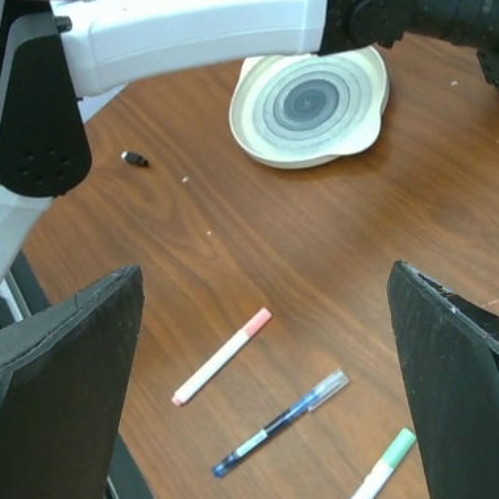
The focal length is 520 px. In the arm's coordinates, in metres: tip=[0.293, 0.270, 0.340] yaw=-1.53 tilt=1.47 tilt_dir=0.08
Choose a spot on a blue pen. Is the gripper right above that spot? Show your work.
Blue pen: at (335, 381)
Spot straight below the gripper: (413, 447)
Gap right in the image ~ -0.057 m
Gap up in the image ~ 0.054 m
Image right, in the arm's axes = (cos(yaw), sin(yaw)) = (cos(-1.53), sin(-1.53)) = (0.041, -0.999)
Image up, in the arm's axes = (-sin(yaw), cos(yaw)) = (0.999, 0.041)
Move = gap right * image right + gap up * image up = -0.057 * (0.041, -0.999) + 0.054 * (0.999, 0.041) = (0.052, 0.059) m
Goal = tip + move = (0.293, 0.270) + (0.052, 0.059) = (0.345, 0.329) m
Distance to move = sqrt(0.052**2 + 0.059**2) = 0.079 m
Lined up (within 0.02 m)? 0.079 >= 0.02, so no
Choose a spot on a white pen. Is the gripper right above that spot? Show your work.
White pen: at (186, 391)
Spot straight below the gripper: (413, 447)
Gap right in the image ~ -0.199 m
Gap up in the image ~ 0.057 m
Image right, in the arm's axes = (cos(yaw), sin(yaw)) = (cos(-1.53), sin(-1.53)) = (0.041, -0.999)
Image up, in the arm's axes = (-sin(yaw), cos(yaw)) = (0.999, 0.041)
Move = gap right * image right + gap up * image up = -0.199 * (0.041, -0.999) + 0.057 * (0.999, 0.041) = (0.049, 0.201) m
Goal = tip + move = (0.293, 0.270) + (0.049, 0.201) = (0.342, 0.471) m
Distance to move = sqrt(0.049**2 + 0.201**2) = 0.207 m
Lined up (within 0.02 m)? 0.207 >= 0.02, so no
